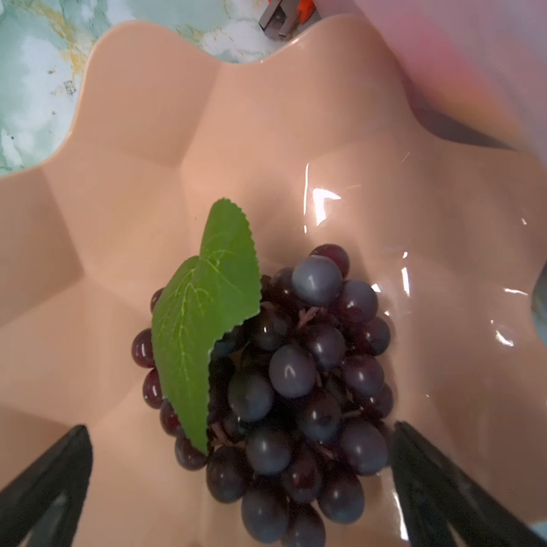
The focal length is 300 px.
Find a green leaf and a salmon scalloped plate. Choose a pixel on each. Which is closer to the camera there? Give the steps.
Green leaf: pixel (204, 312), depth ~ 9.5 cm
Salmon scalloped plate: pixel (109, 213), depth ~ 14.2 cm
Depths: 9.5 < 14.2
Closer: green leaf
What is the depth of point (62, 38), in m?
0.190
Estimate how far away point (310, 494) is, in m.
0.111
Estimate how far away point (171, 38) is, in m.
0.122
